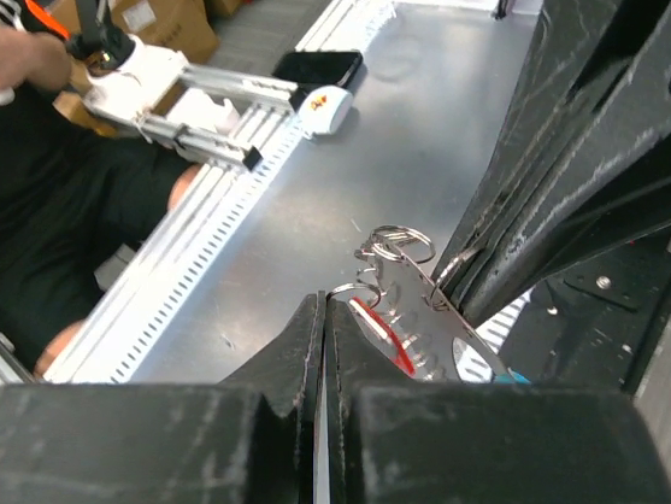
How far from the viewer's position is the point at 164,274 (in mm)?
632

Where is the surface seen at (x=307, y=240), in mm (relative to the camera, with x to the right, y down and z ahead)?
(-34, -14, 577)

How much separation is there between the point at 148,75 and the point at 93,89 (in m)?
0.110

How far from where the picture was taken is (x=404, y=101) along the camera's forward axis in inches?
24.91

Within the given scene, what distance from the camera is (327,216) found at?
1.917ft

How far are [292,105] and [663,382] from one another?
54.7 centimetres

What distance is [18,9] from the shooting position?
73.0cm

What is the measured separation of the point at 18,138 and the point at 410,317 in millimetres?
853

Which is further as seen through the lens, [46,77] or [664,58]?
[46,77]

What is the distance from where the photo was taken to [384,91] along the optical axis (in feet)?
2.141

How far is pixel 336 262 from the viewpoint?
0.549m

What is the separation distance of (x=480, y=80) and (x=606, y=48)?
54.6cm

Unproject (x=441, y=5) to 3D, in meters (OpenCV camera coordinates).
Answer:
(0.158, -0.367, 0.699)

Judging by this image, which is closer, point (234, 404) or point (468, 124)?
point (234, 404)

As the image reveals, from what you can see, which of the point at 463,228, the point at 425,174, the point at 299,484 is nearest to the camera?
the point at 299,484

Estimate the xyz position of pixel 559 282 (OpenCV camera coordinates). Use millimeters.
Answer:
(214, 29, 449)

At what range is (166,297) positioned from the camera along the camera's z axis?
612mm

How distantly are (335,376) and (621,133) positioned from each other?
0.082 metres

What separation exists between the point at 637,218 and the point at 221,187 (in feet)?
1.950

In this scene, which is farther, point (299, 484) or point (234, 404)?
point (299, 484)

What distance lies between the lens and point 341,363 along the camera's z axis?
90 millimetres

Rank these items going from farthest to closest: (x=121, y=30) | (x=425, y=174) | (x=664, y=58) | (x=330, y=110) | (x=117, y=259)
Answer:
(x=117, y=259), (x=121, y=30), (x=330, y=110), (x=425, y=174), (x=664, y=58)

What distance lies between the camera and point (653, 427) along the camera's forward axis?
377mm
